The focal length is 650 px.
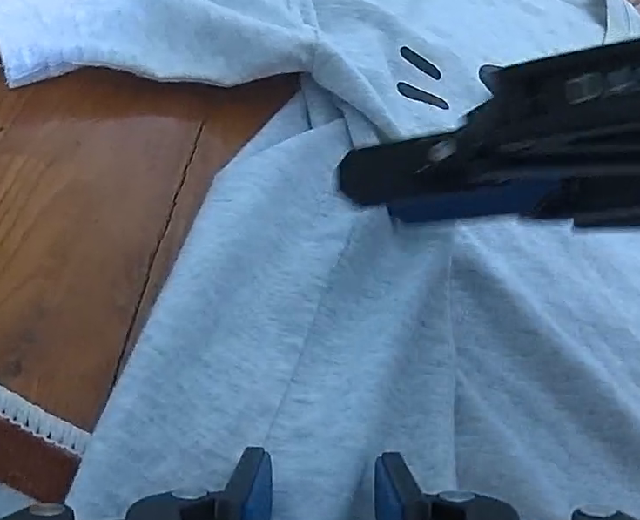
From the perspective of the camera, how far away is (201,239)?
0.189 m

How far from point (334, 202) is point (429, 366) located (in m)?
0.062

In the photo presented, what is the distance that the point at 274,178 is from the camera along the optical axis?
20.9 centimetres

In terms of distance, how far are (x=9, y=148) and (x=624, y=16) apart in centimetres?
46.4

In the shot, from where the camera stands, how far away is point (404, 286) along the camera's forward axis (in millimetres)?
201

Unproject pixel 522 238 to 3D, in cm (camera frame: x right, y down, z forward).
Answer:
(7.9, -1.0, 25.0)

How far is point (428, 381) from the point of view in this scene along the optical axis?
0.613 ft

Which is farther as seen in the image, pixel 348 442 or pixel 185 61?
pixel 185 61

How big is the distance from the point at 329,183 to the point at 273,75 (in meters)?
0.056

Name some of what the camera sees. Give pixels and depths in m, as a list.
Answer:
- grey t-shirt [275,302]: 0.185 m

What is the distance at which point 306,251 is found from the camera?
199 mm

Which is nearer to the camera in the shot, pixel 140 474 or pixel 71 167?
pixel 140 474

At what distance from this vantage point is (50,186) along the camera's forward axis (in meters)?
0.188

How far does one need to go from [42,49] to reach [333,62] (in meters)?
0.109

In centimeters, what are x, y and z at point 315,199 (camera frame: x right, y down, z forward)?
(-0.1, -2.0, 21.3)

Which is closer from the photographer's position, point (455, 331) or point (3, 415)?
point (3, 415)

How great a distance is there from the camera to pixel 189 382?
0.162 m

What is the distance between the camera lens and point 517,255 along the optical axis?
0.242 metres
